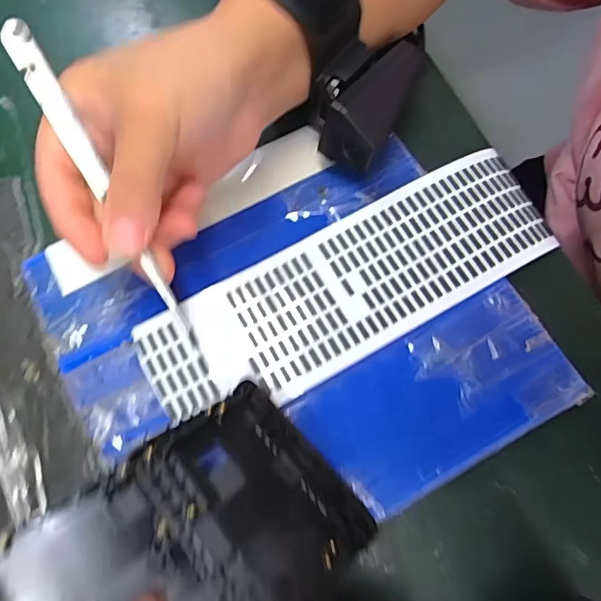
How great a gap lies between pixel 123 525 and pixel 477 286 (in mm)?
179

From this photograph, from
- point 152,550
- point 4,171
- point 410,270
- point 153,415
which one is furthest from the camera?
point 4,171

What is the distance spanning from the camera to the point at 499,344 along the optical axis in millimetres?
223

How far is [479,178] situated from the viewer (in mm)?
252

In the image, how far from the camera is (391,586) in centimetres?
19.9

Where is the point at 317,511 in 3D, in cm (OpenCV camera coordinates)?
(0.6, 7.4, 16.8)

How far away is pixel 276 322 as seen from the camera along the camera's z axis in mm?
227

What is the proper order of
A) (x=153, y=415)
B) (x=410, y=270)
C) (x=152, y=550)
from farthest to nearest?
(x=410, y=270) > (x=153, y=415) > (x=152, y=550)

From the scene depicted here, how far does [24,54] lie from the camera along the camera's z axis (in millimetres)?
184

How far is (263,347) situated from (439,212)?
11.2 centimetres

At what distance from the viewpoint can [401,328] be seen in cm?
22.4

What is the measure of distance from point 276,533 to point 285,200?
0.522 feet

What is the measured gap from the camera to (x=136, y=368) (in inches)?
8.72

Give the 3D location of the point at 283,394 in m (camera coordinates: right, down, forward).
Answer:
(-0.008, 0.042, 0.214)

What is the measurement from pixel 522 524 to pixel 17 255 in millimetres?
275

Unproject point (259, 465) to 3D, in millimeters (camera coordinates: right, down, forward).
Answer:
(-15, 61, 178)

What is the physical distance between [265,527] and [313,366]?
76mm

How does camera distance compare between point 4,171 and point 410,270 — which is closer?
point 410,270

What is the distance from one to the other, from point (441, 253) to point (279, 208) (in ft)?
0.280

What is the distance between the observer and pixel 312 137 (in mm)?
268

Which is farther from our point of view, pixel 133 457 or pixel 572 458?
pixel 572 458

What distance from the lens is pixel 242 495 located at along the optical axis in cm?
16.8

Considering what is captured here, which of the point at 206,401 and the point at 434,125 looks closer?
the point at 206,401
